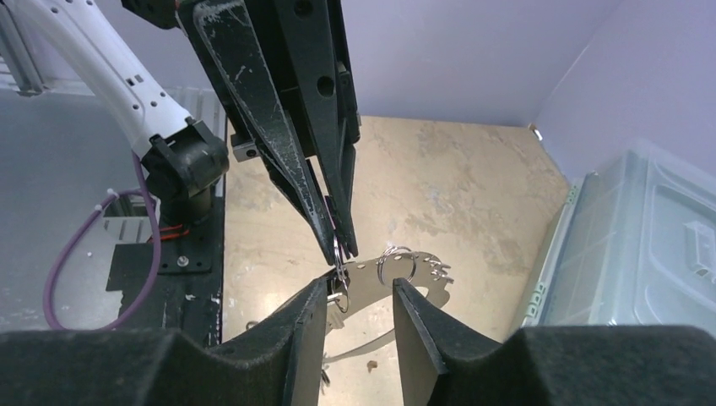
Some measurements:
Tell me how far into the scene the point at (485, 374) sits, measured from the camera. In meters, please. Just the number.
0.044

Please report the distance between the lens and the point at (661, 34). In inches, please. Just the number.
25.7

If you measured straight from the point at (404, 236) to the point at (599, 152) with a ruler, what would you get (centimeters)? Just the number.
49.2

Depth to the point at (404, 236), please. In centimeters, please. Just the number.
59.9

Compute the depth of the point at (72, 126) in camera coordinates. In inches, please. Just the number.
22.3

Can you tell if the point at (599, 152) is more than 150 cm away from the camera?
No

